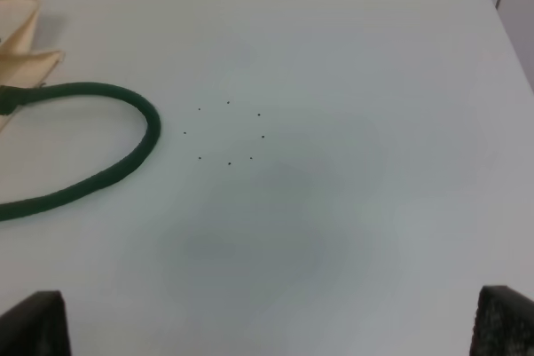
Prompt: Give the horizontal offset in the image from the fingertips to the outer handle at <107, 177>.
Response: 11.9 cm left

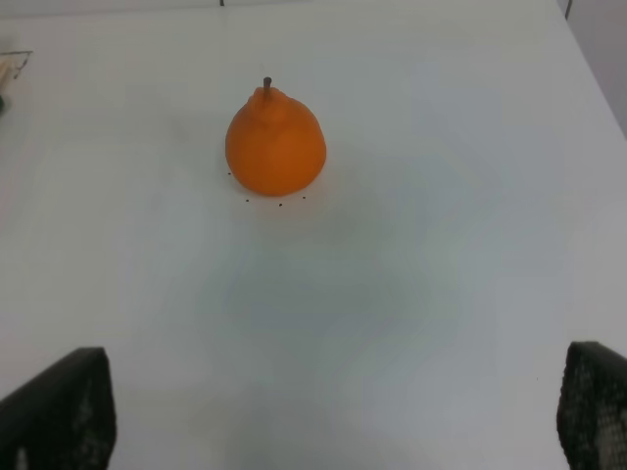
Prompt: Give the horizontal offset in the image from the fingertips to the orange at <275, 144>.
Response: 2.3 cm left

